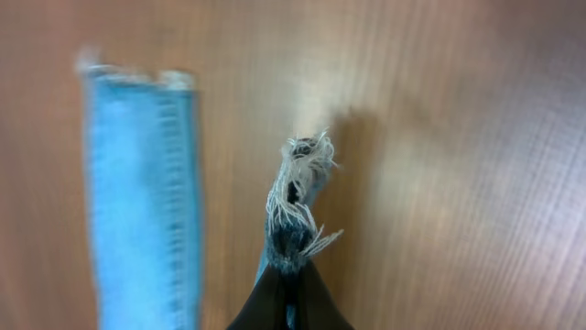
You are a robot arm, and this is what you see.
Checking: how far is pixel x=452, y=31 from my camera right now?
Looks like 0.178 m.
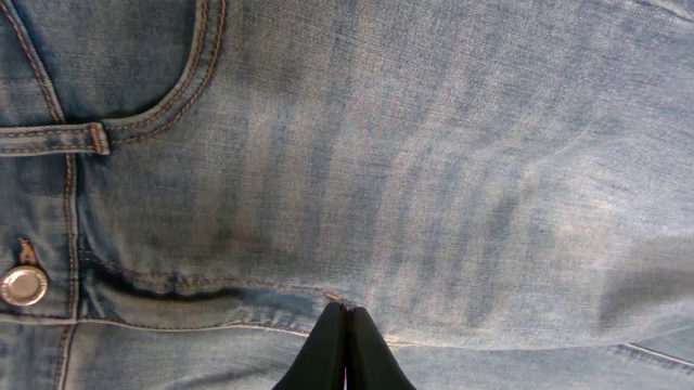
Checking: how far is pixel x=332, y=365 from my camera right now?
Looks like 0.063 m.
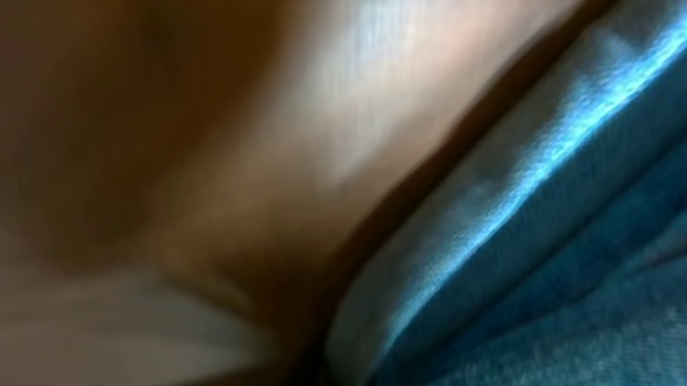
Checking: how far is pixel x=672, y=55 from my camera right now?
Looks like 0.081 m.
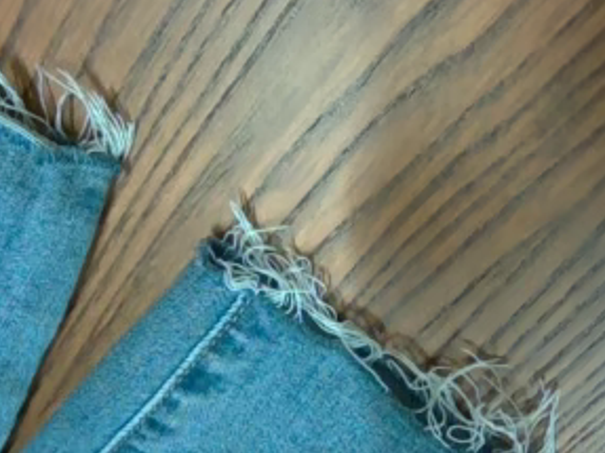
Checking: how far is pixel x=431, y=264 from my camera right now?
Looks like 0.166 m.
